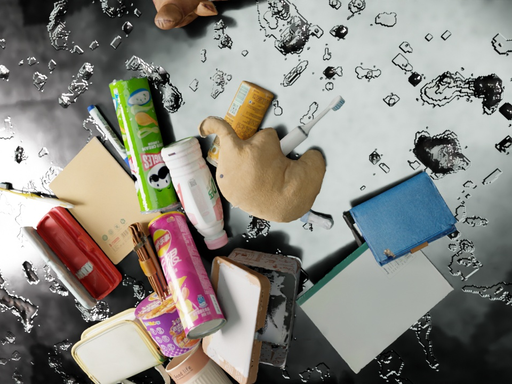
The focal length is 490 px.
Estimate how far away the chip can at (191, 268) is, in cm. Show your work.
Edge pixels: (160, 214), (208, 335)
Physical size parallel to the image plane ~ 22.0 cm
Size in pixels = sqrt((208 - 160)**2 + (335 - 214)**2) = 130 px
Distance from the camera = focal length * physical size / size in pixels = 490 * 22.0 / 130 = 82.9 cm
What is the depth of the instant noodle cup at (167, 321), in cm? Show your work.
Edge pixels: (147, 296), (184, 353)
Physical size parallel to the image plane ~ 12.5 cm
Size in pixels = sqrt((184 - 147)**2 + (353 - 296)**2) = 68 px
Distance from the camera = focal length * physical size / size in pixels = 490 * 12.5 / 68 = 90.1 cm
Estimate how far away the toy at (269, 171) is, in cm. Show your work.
Edge pixels: (198, 132), (320, 189)
Physical size parallel to the image plane ~ 21.4 cm
Size in pixels = sqrt((320 - 198)**2 + (189 - 132)**2) = 135 px
Distance from the camera = focal length * physical size / size in pixels = 490 * 21.4 / 135 = 77.7 cm
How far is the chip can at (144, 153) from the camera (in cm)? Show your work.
Edge pixels: (127, 79), (160, 211)
Physical size parallel to the image plane ~ 24.0 cm
Size in pixels = sqrt((160 - 127)**2 + (211 - 79)**2) = 136 px
Distance from the camera = focal length * physical size / size in pixels = 490 * 24.0 / 136 = 86.5 cm
